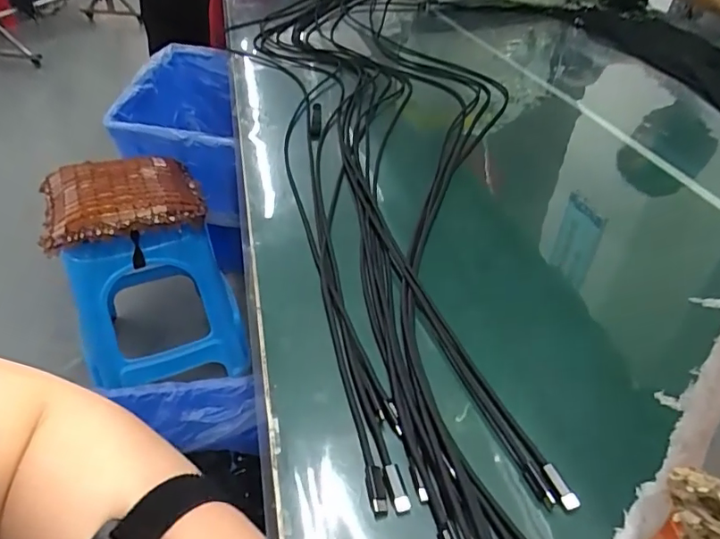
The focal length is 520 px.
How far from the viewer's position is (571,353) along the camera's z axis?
1697 mm

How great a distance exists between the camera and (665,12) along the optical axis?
146.4cm

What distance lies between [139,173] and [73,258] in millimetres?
206

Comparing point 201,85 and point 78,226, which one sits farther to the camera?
point 201,85

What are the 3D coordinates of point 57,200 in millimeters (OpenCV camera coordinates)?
(-567, -130, 979)

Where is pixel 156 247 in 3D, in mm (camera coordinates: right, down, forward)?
(-403, -43, 1036)

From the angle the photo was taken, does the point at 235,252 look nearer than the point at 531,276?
Yes

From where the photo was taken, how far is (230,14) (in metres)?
1.139

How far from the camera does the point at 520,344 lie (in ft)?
5.575

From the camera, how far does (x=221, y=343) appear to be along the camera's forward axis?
1.225 metres

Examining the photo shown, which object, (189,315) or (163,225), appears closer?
(163,225)

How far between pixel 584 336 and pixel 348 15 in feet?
3.905

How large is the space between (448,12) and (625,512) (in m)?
1.449

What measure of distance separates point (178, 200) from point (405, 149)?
45.6cm

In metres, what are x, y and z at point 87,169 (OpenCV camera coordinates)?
(-0.548, -0.202, 1.051)

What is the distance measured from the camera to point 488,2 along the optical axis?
142.7 cm

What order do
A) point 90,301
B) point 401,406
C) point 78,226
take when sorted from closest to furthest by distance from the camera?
point 401,406, point 78,226, point 90,301

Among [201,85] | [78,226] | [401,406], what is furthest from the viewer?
[201,85]

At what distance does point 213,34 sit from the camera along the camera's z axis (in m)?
1.302

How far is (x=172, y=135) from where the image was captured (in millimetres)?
1142

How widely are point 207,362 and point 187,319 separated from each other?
0.968 ft

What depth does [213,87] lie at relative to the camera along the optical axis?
1372mm

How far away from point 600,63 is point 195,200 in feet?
4.075
